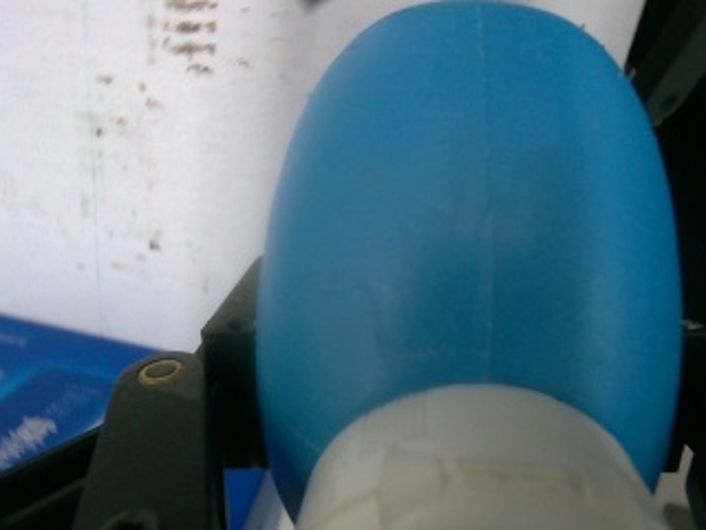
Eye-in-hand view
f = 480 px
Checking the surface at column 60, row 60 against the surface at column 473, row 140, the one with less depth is the surface at column 473, row 140.
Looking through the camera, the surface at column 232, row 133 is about 291 millimeters away.
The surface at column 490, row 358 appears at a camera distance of 62 millimeters.
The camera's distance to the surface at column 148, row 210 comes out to 317 millimeters.
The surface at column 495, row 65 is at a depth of 68 millimeters.
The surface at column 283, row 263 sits 74 millimeters from the camera.
